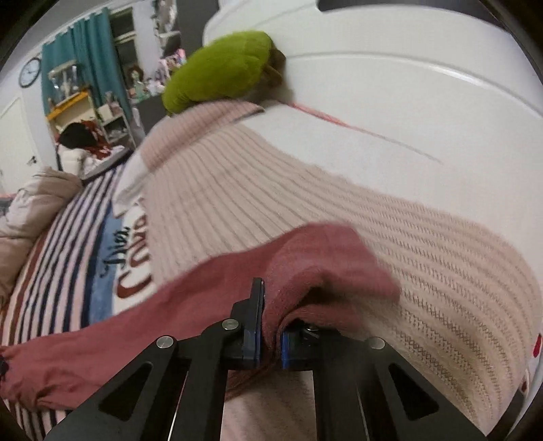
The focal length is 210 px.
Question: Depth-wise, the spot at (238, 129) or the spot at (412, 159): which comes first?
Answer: spot at (412, 159)

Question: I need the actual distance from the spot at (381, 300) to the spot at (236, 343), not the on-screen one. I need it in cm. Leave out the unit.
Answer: 8.2

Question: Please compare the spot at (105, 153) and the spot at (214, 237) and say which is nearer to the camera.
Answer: spot at (214, 237)

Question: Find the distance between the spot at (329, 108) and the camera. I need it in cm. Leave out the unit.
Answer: 36.8

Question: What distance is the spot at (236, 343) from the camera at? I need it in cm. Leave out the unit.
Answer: 7.1

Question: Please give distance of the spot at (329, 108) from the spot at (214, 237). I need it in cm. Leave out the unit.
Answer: 35.4

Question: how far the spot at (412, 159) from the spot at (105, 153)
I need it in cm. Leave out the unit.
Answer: 198.1

